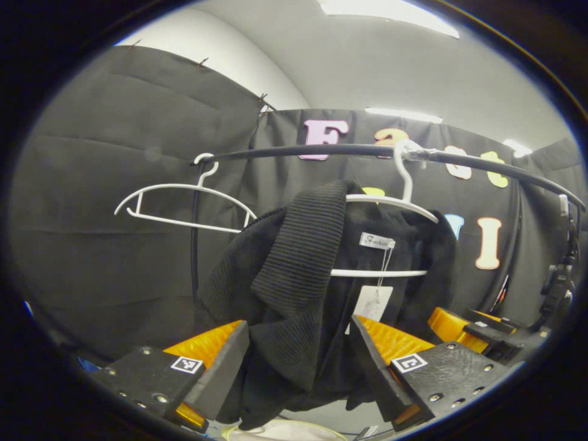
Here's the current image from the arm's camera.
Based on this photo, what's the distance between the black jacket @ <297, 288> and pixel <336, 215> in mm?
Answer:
Roughly 73 millimeters in a straight line.
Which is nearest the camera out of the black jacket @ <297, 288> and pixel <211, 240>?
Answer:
The black jacket @ <297, 288> is nearer the lens.
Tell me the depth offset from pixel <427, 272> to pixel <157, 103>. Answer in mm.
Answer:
Just about 348 millimeters.
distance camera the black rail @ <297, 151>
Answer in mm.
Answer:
Its depth is about 312 millimeters.
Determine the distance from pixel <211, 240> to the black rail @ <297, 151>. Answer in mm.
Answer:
Somewhere around 842 millimeters.
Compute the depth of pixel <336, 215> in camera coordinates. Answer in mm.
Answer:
The camera is 158 millimeters from pixel <336, 215>.
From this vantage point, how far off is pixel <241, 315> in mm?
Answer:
Close to 156 millimeters.
